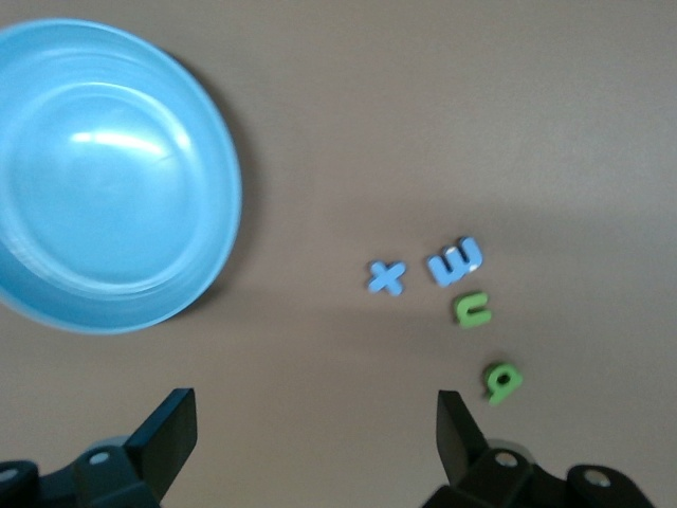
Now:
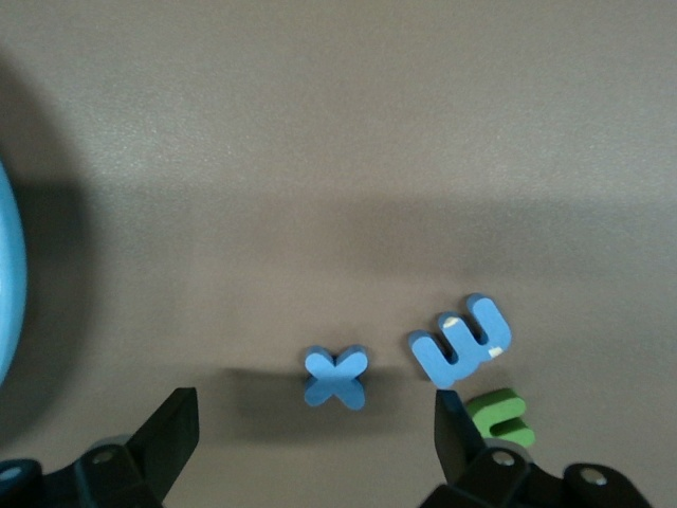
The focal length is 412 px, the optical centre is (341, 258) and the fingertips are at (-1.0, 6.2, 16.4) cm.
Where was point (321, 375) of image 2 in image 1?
[379, 275]
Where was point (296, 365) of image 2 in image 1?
[365, 269]
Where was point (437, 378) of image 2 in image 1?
[440, 280]
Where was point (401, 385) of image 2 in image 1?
[421, 285]
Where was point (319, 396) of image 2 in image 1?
[378, 286]
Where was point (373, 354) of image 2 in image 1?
[408, 265]
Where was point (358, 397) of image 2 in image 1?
[398, 288]
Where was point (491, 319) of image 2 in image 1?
[472, 249]
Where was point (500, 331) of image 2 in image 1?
[476, 256]
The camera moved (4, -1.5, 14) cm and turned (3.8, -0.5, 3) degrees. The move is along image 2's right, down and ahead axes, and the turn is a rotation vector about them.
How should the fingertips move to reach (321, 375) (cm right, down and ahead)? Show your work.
Same point in image 1: (379, 275)
Lens distortion: small
Without the rotation = (379, 275) rotated by (-3.8, 0.5, -3) degrees = (384, 300)
Parallax in y = 300 − 375 = -75 px
Pixels from centre = 300 − 258 = 42 px
Depth = (focal length × move down − pixels from centre × move ahead) / parallax = (412 × (-1.5) − 42 × 14) / (-75) = (-618 − 588) / (-75) = -1206 / (-75) = 16.1 cm
Right of the camera = (x − centre x) × depth / focal length = (321 − 341) × 16.1 / 412 = -0.8 cm
Down from the camera = (y − centre y) × depth / focal length = (375 − 258) × 16.1 / 412 = 4.6 cm
Offset = (right, down, depth) − fingertips = (-0.8, 4.6, 16.1) − (-1.0, 6.2, 16.4) = (0.2, -1.6, -0.3) cm
Would closing now pinch that exact spot? maybe
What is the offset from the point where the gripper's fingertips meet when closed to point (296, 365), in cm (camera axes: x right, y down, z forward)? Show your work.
Same point in image 1: (365, 269)
Lens distortion: small
Without the rotation = (365, 269) rotated by (-3.8, 0.5, -3) degrees = (370, 295)
Parallax in x = 370 − 296 = 74 px
Pixels from centre = 370 − 341 = 29 px
Depth = (focal length × move right − pixels from centre × move ahead) / parallax = (412 × 4 − 29 × 14) / 74 = (1648 − 406) / 74 = 1242 / 74 = 16.8 cm
Right of the camera = (x − centre x) × depth / focal length = (296 − 341) × 16.8 / 412 = -1.8 cm
Down from the camera = (y − centre y) × depth / focal length = (365 − 258) × 16.8 / 412 = 4.4 cm
Offset = (right, down, depth) − fingertips = (-1.8, 4.4, 16.8) − (-1.0, 6.2, 16.4) = (-0.8, -1.8, 0.4) cm
Would closing now pinch that exact spot? no
